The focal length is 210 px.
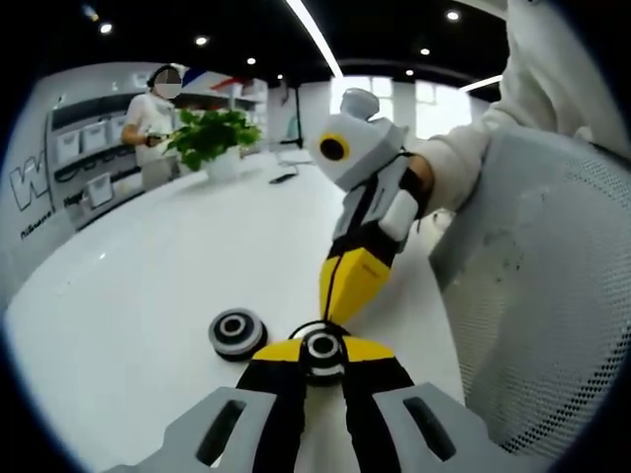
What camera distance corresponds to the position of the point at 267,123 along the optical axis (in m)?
4.14

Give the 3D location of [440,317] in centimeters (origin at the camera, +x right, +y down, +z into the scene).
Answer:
(10.4, 6.6, 15.2)

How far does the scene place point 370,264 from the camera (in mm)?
125

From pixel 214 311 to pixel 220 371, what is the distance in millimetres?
64

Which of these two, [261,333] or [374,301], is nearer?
[261,333]

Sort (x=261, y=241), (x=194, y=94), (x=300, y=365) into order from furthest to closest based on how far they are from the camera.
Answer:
(x=194, y=94) → (x=261, y=241) → (x=300, y=365)

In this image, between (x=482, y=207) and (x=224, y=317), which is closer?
(x=224, y=317)

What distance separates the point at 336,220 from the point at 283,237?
9.6 cm

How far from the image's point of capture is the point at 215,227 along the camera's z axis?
33.5cm

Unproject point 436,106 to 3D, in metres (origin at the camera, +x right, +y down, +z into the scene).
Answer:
(2.830, -3.282, 3.744)

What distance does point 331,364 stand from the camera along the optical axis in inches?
4.30

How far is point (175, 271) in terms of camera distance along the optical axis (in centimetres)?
22.2

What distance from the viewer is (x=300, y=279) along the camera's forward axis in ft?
0.69

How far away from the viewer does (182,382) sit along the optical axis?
0.332 feet

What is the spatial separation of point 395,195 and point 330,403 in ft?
0.46

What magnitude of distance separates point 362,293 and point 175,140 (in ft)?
2.53

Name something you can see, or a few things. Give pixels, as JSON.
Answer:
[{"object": "black ring", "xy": [308, 326]}]

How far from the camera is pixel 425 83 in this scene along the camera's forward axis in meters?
3.52
